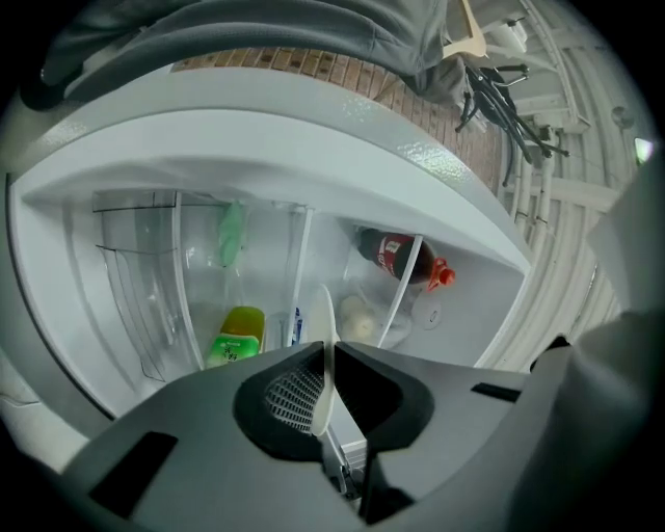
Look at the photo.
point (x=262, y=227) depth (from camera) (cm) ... 43
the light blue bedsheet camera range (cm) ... light blue bedsheet not found
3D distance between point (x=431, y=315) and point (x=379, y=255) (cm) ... 25
